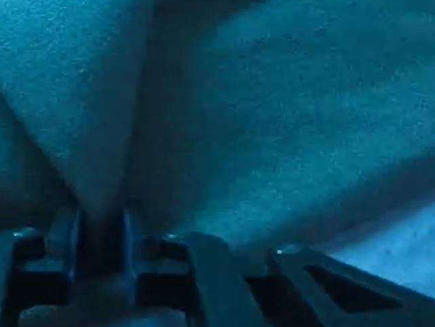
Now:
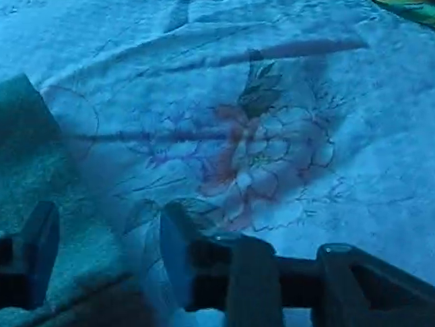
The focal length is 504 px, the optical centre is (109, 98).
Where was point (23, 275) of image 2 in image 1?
on the gripper
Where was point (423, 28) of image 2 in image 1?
out of view
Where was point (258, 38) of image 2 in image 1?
out of view
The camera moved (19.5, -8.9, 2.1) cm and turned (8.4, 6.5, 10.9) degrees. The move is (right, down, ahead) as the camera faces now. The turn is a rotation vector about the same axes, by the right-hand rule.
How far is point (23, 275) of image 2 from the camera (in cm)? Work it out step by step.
Same point in image 1: it moves with the camera, so can't triangulate
Depth ≈ 9.2 cm
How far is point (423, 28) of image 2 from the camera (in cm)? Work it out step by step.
Same point in image 1: out of view, so can't triangulate
Depth ≈ 26.3 cm
